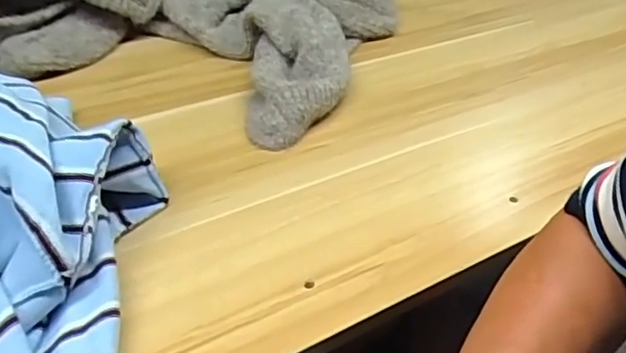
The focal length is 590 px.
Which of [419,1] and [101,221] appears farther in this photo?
[419,1]

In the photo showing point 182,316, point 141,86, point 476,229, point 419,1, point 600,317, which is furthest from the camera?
point 419,1

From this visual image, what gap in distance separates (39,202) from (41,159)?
0.04 m

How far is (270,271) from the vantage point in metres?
0.42

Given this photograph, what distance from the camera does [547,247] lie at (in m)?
0.34

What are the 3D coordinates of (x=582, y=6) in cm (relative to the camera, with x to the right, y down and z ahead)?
(38.9, -24.4, 79.0)

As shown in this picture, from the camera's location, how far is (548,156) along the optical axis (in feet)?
1.67

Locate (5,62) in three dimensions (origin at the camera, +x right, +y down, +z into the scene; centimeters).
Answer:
(-29.7, -11.3, 61.5)

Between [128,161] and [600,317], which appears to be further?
[128,161]

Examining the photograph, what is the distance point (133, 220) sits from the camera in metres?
0.46

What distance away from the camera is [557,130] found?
541 mm

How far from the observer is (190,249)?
0.43 meters

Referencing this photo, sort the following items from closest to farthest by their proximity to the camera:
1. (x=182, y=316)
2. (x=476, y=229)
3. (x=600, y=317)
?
(x=600, y=317) < (x=182, y=316) < (x=476, y=229)

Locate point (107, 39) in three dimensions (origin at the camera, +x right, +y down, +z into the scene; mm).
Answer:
(-222, -151, 674)

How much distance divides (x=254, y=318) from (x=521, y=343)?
17.3cm

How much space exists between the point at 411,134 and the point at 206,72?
0.799ft

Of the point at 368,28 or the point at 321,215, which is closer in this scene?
the point at 321,215

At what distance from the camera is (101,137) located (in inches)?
16.47

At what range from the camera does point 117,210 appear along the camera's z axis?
1.521 feet

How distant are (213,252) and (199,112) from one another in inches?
7.74

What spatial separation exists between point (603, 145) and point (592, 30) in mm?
280

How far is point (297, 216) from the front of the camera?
17.92 inches

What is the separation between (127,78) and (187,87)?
6.2cm
